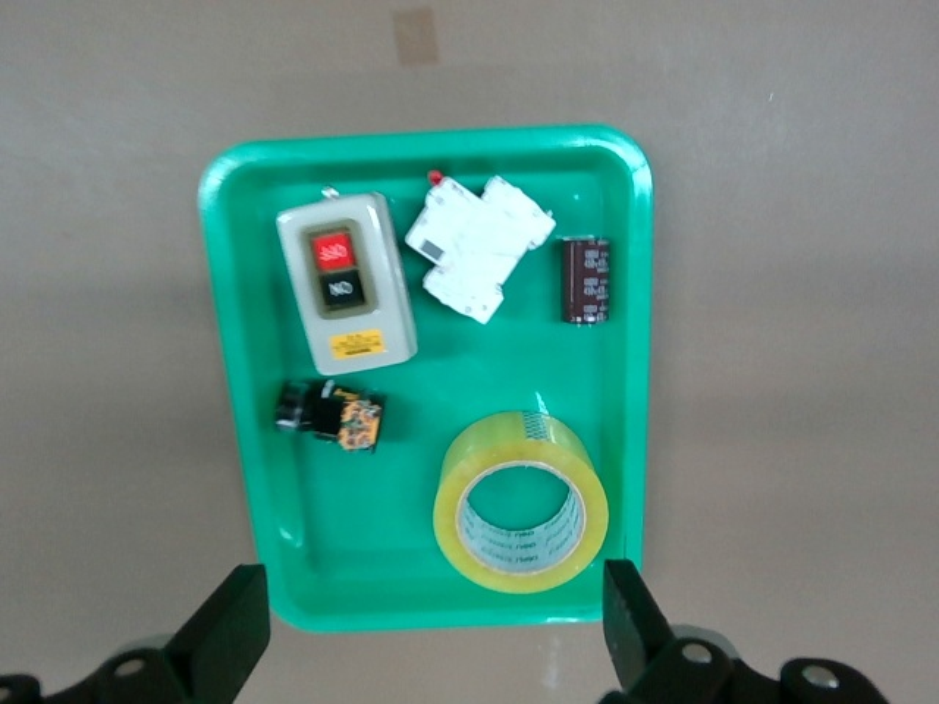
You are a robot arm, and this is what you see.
Input: Is the tape located at (517, 561) on the gripper's right or left side? Answer in JSON.
Output: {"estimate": "right"}
Input: Is the green tray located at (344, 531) on the gripper's right or left side? Answer in JSON.
Output: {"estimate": "left"}
